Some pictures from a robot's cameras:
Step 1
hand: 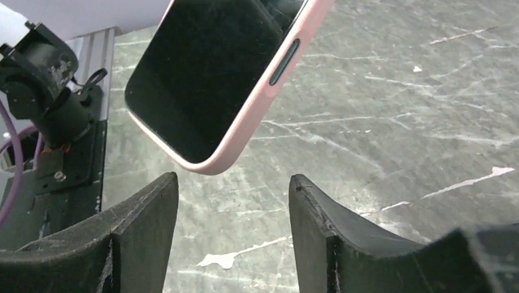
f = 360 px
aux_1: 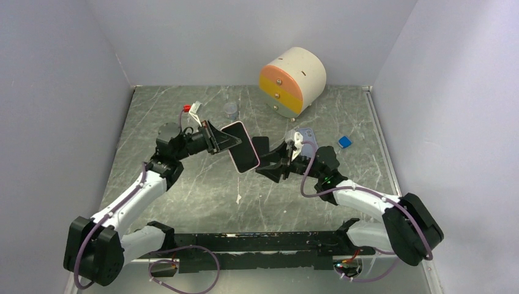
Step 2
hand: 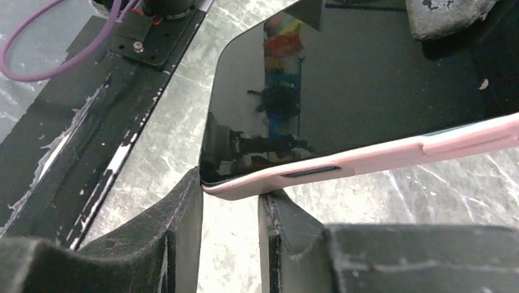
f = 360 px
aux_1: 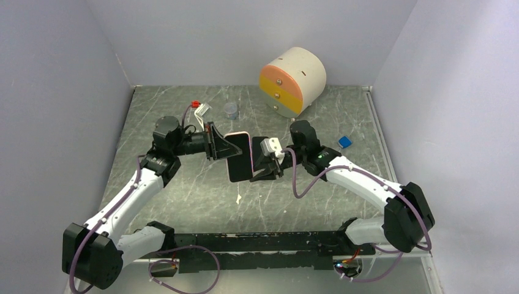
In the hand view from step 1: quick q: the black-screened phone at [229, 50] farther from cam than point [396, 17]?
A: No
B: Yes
A
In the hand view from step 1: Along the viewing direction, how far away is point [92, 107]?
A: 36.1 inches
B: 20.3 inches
B
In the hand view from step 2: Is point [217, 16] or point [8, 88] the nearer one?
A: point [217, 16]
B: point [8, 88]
B
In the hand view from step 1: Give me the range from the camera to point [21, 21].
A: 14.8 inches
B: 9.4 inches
A
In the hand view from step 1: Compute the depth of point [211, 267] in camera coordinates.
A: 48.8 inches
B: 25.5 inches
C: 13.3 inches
C
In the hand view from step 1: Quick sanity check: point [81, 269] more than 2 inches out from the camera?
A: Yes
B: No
A
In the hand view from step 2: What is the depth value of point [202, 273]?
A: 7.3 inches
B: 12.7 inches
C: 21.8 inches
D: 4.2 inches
B
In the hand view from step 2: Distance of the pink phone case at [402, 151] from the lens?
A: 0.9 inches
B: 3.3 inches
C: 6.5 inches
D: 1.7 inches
B
